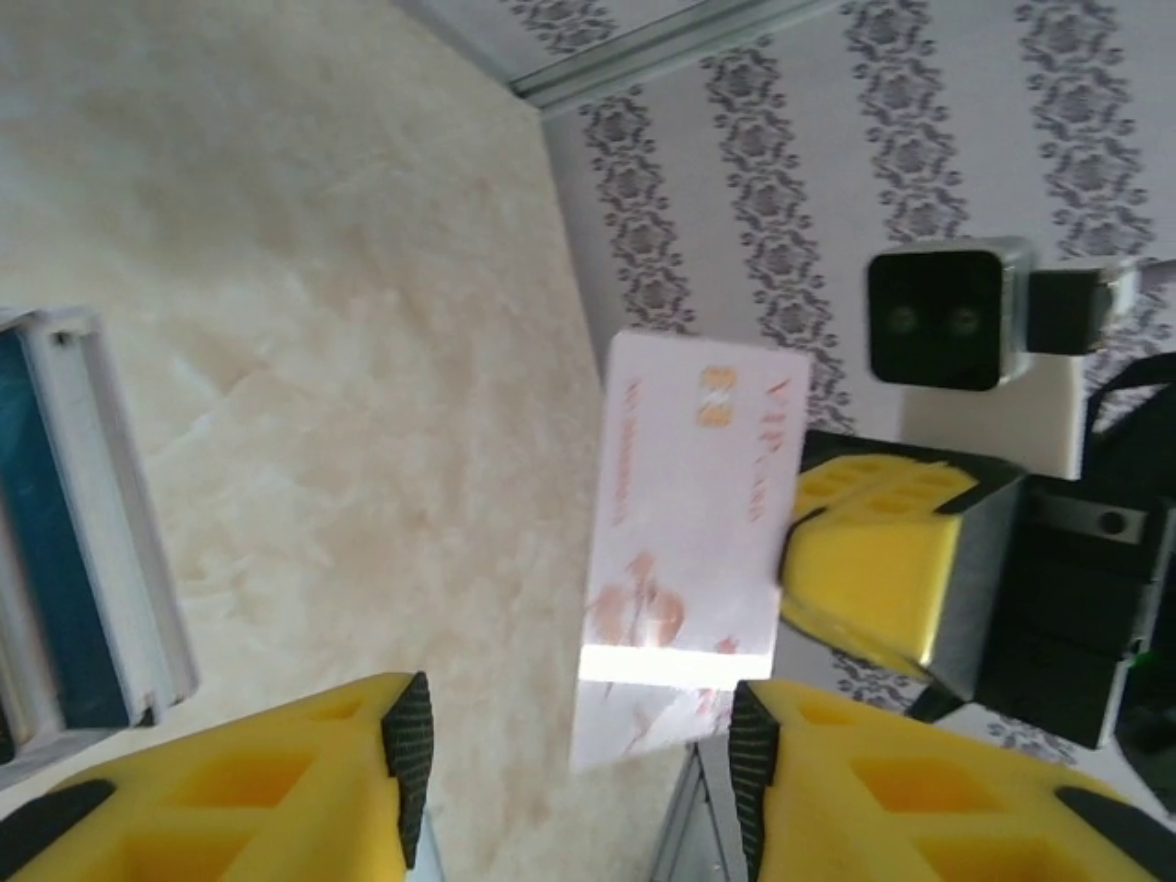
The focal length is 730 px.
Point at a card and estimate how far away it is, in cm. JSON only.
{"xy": [704, 414], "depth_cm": 14.5}
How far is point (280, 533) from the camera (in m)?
0.310
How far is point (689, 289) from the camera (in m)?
0.757
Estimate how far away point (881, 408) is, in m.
0.710
